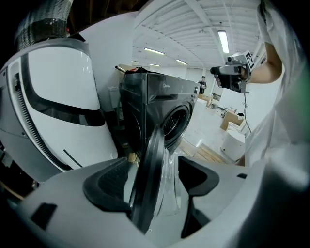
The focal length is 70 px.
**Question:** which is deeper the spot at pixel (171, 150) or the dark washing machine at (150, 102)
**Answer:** The spot at pixel (171, 150) sits farther back.

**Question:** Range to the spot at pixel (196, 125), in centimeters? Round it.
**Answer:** The depth is 213 centimeters.

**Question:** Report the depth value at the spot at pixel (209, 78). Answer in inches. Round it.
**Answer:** 173 inches or so.

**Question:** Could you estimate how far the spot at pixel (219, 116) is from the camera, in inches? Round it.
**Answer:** 117 inches from the camera.

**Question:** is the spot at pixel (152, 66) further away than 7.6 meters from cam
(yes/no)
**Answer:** No

